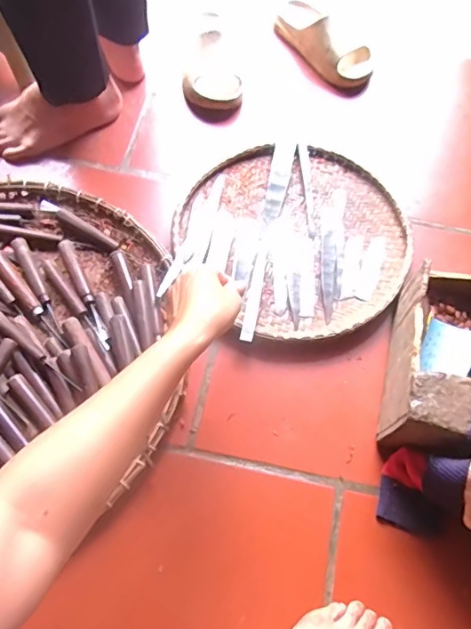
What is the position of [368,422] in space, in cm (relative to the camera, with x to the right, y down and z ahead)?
(16.5, 13.4, 62.4)

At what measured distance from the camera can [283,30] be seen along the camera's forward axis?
2.927 feet

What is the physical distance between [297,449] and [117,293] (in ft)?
1.04

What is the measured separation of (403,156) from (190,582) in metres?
0.70

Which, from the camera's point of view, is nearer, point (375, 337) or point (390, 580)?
point (390, 580)

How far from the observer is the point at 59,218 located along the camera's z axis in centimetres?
73.7

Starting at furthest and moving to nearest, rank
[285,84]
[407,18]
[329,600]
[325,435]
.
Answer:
[407,18] > [285,84] > [325,435] > [329,600]

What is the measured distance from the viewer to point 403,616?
533mm

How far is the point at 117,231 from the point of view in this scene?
726 millimetres

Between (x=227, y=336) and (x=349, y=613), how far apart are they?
1.138 ft

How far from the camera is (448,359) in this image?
587 mm

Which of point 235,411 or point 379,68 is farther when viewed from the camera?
point 379,68

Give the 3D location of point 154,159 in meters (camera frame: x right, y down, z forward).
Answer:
(-0.140, -0.266, 0.864)

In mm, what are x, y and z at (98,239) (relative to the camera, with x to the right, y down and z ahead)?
(-196, -107, 718)

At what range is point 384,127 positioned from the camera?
0.85m

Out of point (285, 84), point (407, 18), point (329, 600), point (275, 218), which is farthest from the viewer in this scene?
point (407, 18)

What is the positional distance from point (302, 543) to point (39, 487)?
33.1 cm

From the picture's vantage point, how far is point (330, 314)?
68.4 cm

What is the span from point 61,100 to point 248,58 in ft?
1.01

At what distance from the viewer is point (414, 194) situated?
2.619 feet

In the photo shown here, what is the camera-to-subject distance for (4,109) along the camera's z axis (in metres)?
0.79

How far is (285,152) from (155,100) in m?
0.25

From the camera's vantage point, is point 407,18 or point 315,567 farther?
point 407,18
